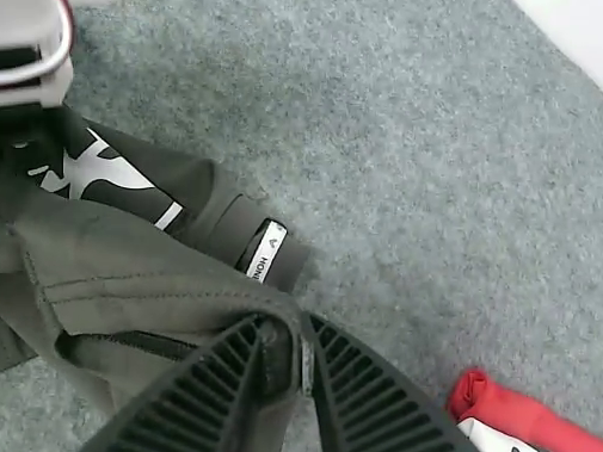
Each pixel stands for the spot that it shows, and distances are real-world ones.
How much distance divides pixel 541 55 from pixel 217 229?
12.08 inches

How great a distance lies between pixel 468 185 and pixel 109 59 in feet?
0.781

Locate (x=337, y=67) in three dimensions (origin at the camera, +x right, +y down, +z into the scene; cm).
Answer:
(2.3, -10.3, 35.2)

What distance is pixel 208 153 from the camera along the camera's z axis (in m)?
0.311

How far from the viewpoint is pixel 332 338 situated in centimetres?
12.8

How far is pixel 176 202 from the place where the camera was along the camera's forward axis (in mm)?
266

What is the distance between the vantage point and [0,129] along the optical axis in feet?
0.631

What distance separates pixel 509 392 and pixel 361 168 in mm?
164

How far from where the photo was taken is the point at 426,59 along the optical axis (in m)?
0.377

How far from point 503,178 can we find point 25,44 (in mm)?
313

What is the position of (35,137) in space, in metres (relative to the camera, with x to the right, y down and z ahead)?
(-0.124, -0.041, 0.262)

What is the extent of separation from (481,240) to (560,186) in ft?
0.287

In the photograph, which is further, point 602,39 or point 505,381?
point 602,39

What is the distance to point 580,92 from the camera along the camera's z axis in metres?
0.421

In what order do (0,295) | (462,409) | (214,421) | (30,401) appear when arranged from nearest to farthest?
(214,421)
(0,295)
(30,401)
(462,409)

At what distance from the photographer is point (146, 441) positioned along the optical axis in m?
0.087

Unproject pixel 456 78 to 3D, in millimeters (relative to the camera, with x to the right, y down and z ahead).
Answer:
(111, -106, 383)

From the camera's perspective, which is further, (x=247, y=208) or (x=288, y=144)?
(x=288, y=144)

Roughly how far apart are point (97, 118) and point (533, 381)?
1.030 ft

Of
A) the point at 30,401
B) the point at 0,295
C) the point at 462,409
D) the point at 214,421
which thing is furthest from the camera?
the point at 462,409

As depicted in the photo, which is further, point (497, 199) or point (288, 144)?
point (497, 199)

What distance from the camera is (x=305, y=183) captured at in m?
0.328

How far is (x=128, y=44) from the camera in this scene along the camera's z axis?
0.310m
